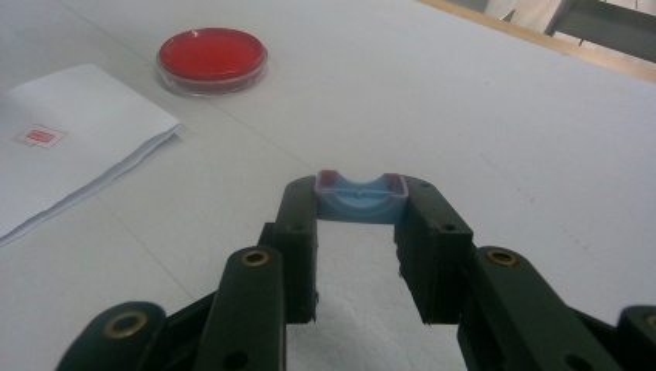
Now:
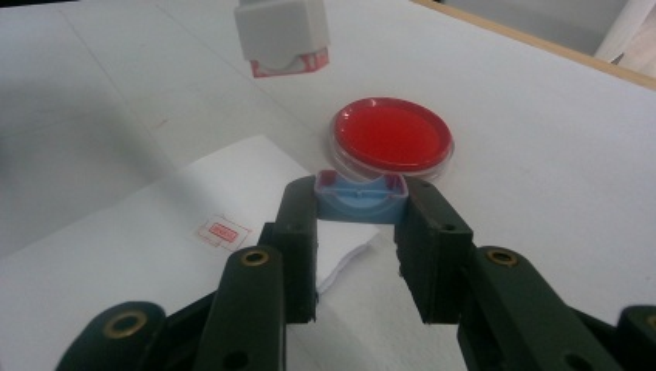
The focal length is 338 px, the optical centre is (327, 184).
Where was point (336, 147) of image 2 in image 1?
[161, 69]
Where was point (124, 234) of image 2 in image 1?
out of view
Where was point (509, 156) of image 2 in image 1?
[321, 69]
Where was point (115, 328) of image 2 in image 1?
on the gripper
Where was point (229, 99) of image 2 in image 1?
[69, 40]
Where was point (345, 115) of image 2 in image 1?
[172, 42]
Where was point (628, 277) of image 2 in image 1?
[383, 139]
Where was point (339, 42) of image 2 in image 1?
out of view
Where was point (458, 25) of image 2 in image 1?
out of view
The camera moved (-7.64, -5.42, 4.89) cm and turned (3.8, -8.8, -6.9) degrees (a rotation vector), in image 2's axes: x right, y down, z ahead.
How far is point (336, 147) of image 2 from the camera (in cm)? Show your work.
Match in image 1: (161, 69)
Lens distortion: small
With the camera's turn undone = (161, 69) rotated by (-3.8, 8.8, 6.9) degrees = (236, 85)
Parallax in x = 236 - 336 = -100 px
Pixels from centre = 236 - 327 = -91 px
Depth = (focal length * move right - pixels from centre * move ahead) / parallax = (338 * (-7.64) - (-91) * 4.89) / (-100) = (-2582.32 - (-444.99)) / (-100) = -2137.33 / (-100) = 21.4 cm
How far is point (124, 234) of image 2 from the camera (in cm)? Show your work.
Match in image 1: out of view, so can't triangulate
Depth ~ 16.0 cm
